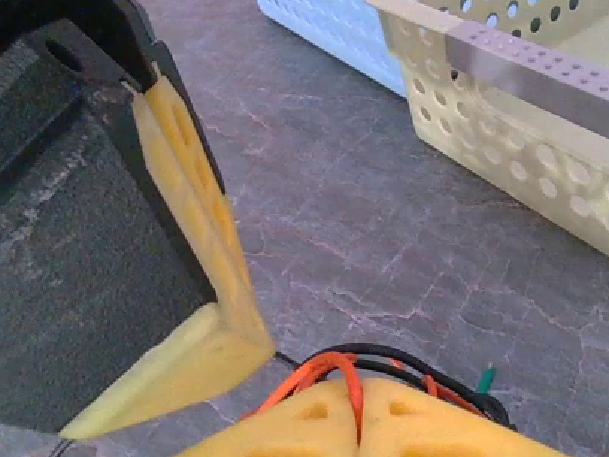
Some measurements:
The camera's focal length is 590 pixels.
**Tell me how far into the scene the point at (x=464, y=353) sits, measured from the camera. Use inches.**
7.8 inches

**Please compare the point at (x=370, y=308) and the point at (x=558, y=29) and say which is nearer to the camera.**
The point at (x=370, y=308)

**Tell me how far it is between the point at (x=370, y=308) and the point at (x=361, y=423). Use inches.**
5.8 inches

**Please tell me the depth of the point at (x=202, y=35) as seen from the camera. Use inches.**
17.6 inches

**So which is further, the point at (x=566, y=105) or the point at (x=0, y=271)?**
The point at (x=566, y=105)

